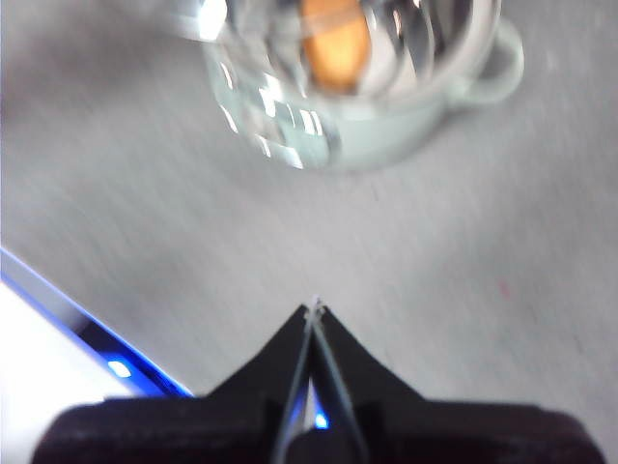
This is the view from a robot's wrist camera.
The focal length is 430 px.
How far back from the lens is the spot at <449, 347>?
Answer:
Its depth is about 416mm.
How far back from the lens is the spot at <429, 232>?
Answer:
Its depth is about 436mm.
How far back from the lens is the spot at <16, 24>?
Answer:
Its depth is about 451mm.
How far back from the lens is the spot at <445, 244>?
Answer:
Its depth is about 435mm.
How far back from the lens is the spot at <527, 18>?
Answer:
Its depth is about 490mm.
